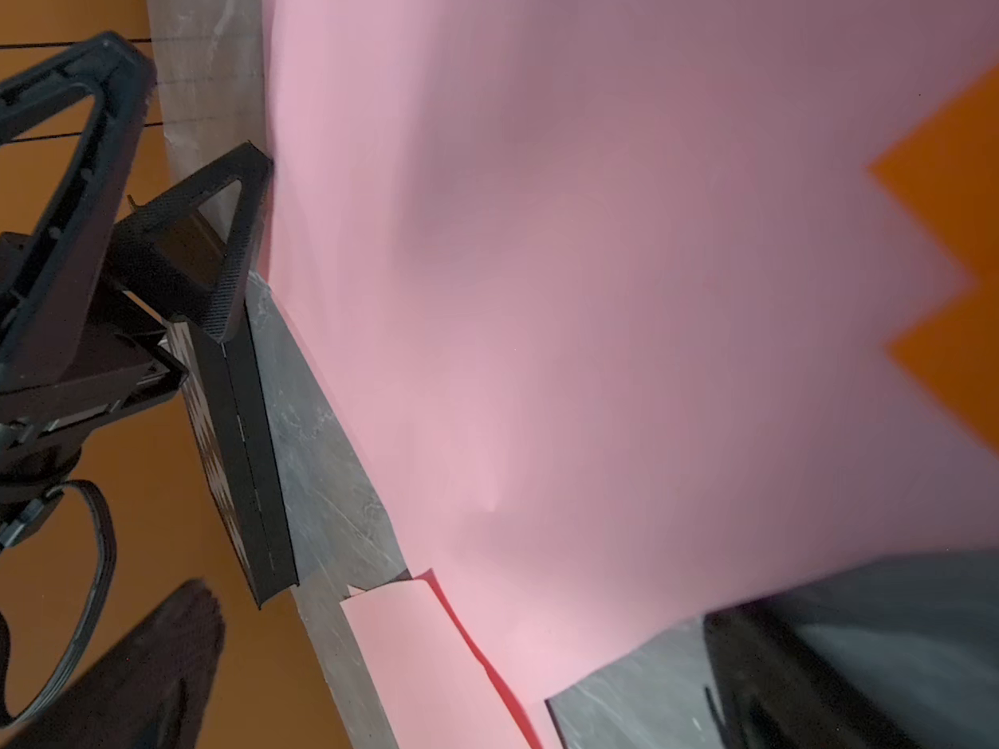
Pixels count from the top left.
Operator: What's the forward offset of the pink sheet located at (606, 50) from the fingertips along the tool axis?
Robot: 1.2 inches
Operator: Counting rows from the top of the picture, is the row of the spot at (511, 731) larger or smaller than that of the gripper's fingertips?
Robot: Larger
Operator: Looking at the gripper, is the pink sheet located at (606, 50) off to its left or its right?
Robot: Right
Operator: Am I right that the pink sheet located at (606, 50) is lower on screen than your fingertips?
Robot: No
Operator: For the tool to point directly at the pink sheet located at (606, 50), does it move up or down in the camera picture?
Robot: Up
